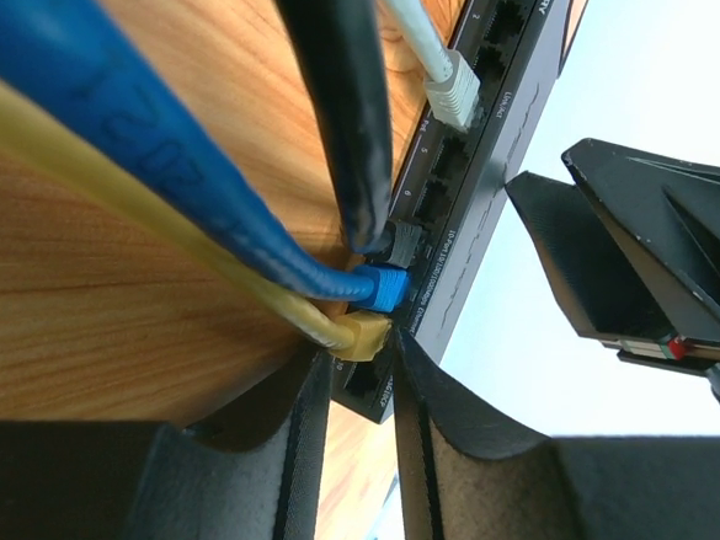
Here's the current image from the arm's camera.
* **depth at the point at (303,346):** 12.8 centimetres
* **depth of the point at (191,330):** 8.7 centimetres
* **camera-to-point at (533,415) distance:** 53.2 centimetres
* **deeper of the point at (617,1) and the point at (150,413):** the point at (617,1)
